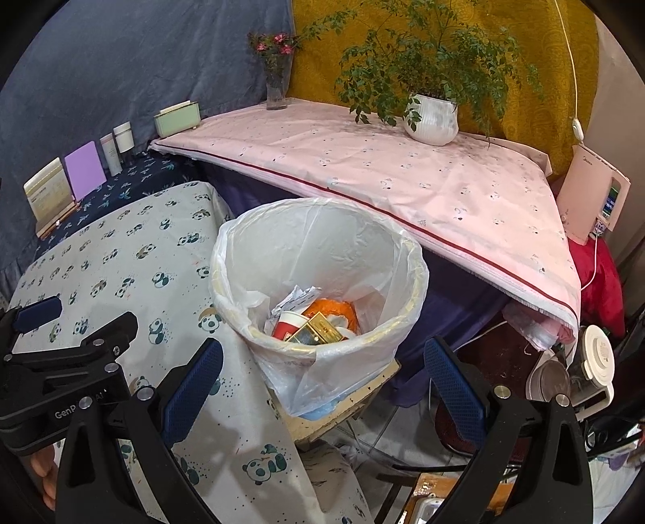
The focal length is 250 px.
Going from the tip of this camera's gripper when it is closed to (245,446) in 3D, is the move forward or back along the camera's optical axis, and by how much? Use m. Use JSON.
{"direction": "forward", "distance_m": 0.023}

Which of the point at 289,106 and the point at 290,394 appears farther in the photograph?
the point at 289,106

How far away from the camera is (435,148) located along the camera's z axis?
0.56 meters

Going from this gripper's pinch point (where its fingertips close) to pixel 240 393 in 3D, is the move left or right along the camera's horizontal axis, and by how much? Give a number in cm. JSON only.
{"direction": "left", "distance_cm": 7.2}

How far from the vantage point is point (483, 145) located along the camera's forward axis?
0.63 metres

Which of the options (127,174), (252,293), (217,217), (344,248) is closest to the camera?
(252,293)

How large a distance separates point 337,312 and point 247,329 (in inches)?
10.32

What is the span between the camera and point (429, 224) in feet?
0.98

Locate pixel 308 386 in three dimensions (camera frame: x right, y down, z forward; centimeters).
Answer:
(-1.7, 12.3, 24.6)

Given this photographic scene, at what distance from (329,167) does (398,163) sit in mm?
155

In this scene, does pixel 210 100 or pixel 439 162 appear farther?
pixel 210 100

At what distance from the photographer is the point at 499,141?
23.68 inches

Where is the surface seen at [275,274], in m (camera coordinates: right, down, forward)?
(-0.085, 0.006, 0.426)

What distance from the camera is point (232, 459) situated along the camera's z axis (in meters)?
0.14

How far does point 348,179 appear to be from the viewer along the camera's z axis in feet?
1.23

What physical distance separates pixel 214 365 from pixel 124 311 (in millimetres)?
245

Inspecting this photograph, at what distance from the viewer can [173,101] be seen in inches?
30.23

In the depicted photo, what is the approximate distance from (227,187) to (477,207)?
0.78 m

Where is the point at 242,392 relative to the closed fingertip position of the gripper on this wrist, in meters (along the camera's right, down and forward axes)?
(-0.071, 0.066, 0.056)

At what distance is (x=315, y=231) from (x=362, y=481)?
2.726 feet

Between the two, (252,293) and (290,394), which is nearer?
(290,394)

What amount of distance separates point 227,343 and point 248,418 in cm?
7.5

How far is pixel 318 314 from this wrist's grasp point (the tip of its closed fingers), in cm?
24.5

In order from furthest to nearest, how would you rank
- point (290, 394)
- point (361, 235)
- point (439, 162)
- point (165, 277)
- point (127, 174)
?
point (127, 174)
point (439, 162)
point (361, 235)
point (165, 277)
point (290, 394)

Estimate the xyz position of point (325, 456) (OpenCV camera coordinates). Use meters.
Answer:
(0.001, 0.416, 0.447)

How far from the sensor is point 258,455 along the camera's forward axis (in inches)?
5.82

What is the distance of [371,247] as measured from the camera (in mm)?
373
